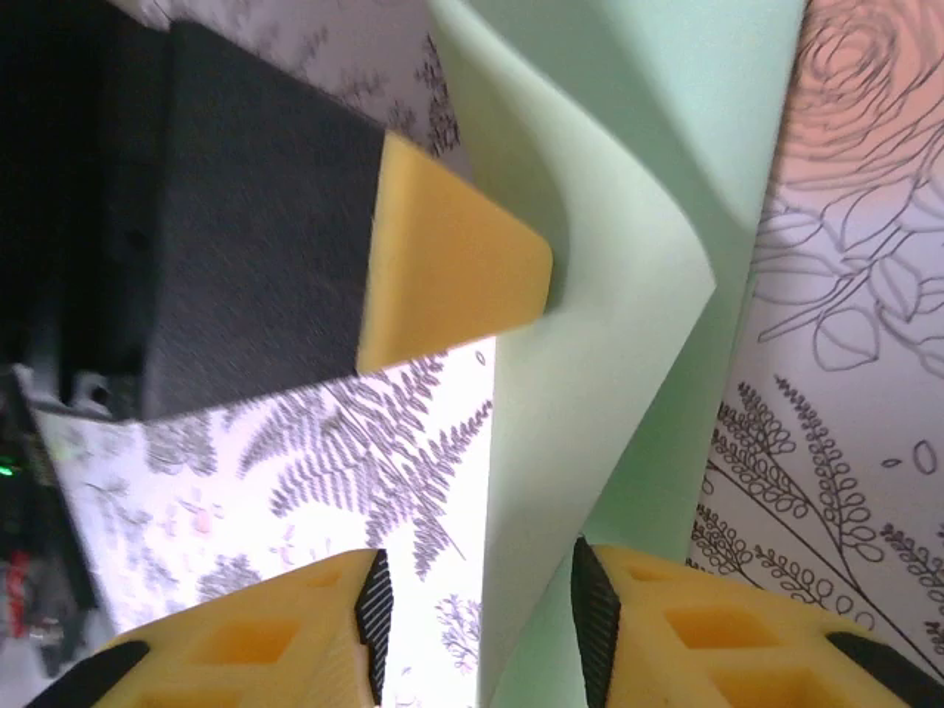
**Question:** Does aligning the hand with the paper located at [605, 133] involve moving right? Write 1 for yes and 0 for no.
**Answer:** 1

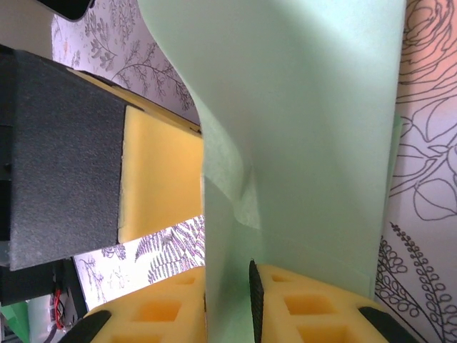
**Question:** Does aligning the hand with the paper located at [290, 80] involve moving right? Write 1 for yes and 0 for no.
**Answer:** 1

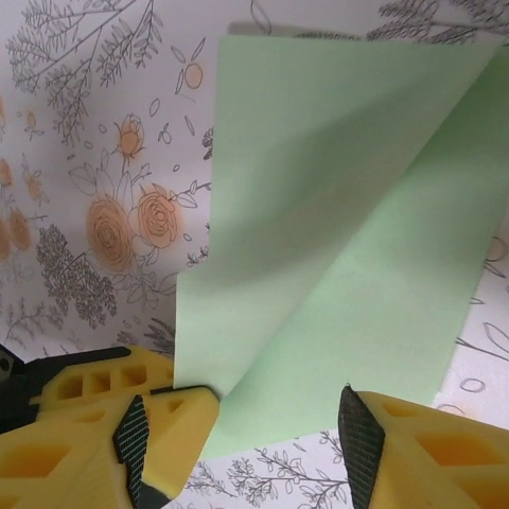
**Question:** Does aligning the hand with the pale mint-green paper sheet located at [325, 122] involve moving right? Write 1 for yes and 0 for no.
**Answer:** 1

